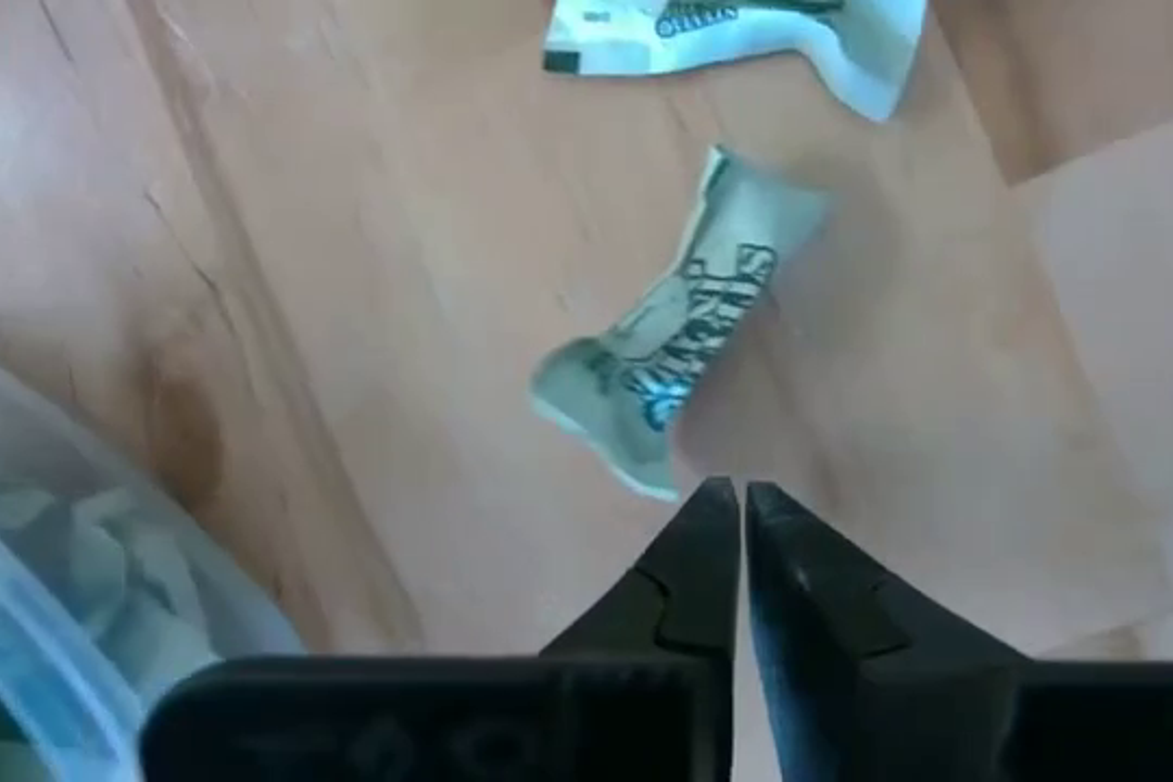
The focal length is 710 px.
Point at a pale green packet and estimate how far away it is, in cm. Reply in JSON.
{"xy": [617, 379], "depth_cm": 11.0}
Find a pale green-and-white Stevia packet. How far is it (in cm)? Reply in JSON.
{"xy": [613, 35], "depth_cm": 11.3}
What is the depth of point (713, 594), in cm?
7.0
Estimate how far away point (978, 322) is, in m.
0.11
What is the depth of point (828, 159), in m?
0.11
